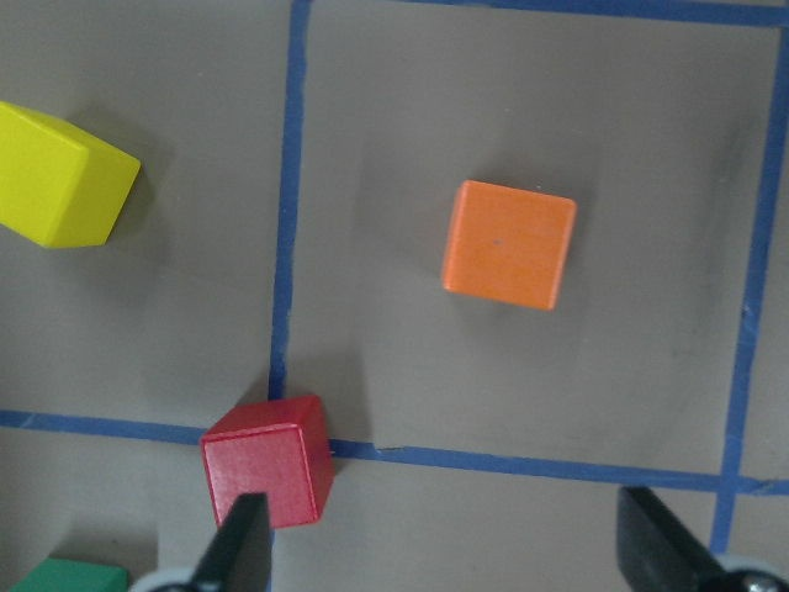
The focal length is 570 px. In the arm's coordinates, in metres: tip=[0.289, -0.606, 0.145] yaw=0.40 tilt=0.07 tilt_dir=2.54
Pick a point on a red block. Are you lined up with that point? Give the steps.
Red block: at (266, 447)
Spot straight below the gripper: (431, 390)
Offset right in the picture ≈ -0.077 m
Offset up in the picture ≈ -0.014 m
Picture right, in the arm's axes = (cos(yaw), sin(yaw)) = (cos(0.40), sin(0.40)) = (0.921, 0.389)
Picture up, in the arm's axes = (-sin(yaw), cos(yaw)) = (-0.389, 0.921)
Move = offset right × picture right + offset up × picture up = -0.077 × (0.921, 0.389) + (-0.014) × (-0.389, 0.921) = (-0.065, -0.043) m
New position = tip + move = (0.289, -0.606) + (-0.065, -0.043) = (0.224, -0.649) m
Distance to move = √((-0.065)² + (-0.043)²) = 0.078 m
Lined up (within 0.02 m)? 0.078 ≥ 0.02, so no
